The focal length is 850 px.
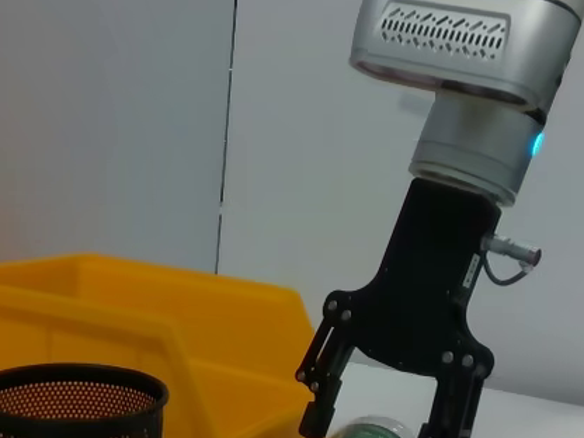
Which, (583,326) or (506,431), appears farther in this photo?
(583,326)

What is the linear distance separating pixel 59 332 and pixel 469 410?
22.3 centimetres

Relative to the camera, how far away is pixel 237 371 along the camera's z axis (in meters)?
0.56

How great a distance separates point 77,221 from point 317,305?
295mm

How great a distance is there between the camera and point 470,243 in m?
0.41

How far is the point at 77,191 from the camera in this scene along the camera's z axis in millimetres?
677

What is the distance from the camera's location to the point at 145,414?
342mm

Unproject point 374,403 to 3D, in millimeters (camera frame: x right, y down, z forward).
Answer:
(70, 157, 729)

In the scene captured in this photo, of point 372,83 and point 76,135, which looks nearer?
point 76,135

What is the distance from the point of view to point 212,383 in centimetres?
57.2

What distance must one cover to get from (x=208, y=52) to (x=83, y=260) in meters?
0.30

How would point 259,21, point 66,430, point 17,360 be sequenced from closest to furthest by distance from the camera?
point 66,430, point 17,360, point 259,21

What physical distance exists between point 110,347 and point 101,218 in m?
0.27

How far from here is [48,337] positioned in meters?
0.48

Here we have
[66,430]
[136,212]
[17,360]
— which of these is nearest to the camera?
[66,430]

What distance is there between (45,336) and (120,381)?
0.10 m

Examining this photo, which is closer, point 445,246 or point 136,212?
point 445,246

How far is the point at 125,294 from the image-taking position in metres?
0.61

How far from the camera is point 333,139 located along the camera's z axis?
85.9cm

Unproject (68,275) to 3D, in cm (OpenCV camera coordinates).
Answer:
(-16.2, 4.1, 61.5)

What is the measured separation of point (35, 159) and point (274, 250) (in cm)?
32.5

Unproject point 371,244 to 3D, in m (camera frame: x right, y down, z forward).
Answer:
(0.079, 0.026, 0.857)

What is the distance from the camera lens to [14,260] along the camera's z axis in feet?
2.03
